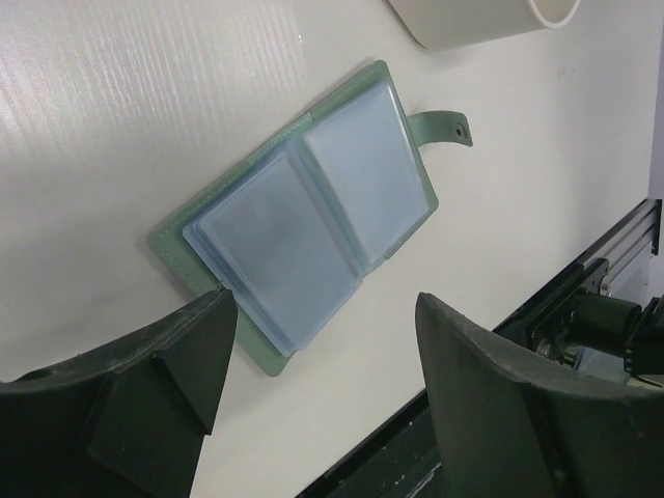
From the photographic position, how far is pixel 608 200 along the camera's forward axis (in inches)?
19.61

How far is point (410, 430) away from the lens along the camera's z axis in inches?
12.62

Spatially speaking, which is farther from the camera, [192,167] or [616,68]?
[616,68]

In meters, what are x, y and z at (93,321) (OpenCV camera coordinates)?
(-0.100, 0.028, 0.165)

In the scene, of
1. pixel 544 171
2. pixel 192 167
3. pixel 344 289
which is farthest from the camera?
pixel 544 171

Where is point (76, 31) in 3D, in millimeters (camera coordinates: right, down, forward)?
(-94, -80, 145)

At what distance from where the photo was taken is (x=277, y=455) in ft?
0.787

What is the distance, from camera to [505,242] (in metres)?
0.359

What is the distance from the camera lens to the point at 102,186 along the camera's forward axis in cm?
15.9

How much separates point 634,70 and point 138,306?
58.1 cm

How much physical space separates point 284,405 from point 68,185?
0.159 meters

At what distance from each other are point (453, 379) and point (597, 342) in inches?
17.13

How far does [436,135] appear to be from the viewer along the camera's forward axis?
0.848 ft

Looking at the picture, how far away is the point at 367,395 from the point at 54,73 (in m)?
0.246

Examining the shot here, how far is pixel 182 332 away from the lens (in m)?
0.101

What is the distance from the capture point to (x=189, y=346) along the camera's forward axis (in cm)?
10.5

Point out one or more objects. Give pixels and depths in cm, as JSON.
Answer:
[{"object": "card holder", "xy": [311, 208], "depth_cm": 21.6}]

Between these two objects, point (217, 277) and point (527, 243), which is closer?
point (217, 277)
